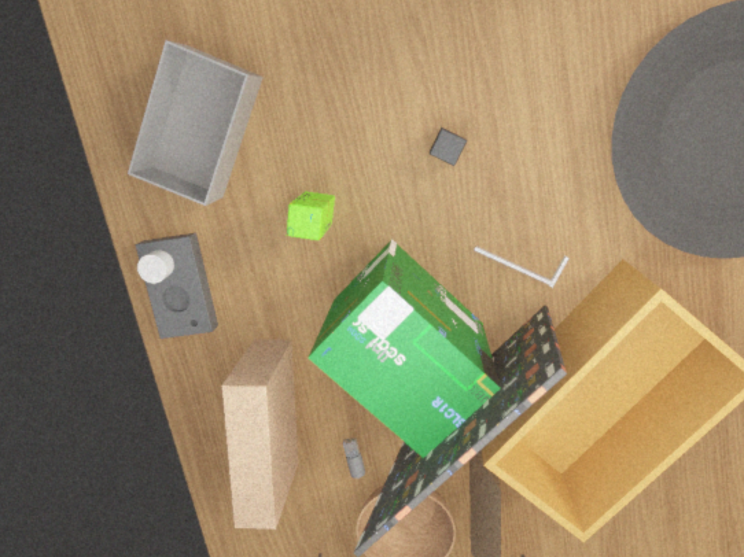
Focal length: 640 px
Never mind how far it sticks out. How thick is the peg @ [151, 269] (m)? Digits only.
0.02
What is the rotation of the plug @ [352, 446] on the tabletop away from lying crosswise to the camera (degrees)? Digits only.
77
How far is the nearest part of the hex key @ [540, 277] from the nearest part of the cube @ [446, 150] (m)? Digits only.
0.07
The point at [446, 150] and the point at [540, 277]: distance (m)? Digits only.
0.13
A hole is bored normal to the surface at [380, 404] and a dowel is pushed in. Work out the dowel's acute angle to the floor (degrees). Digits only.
90
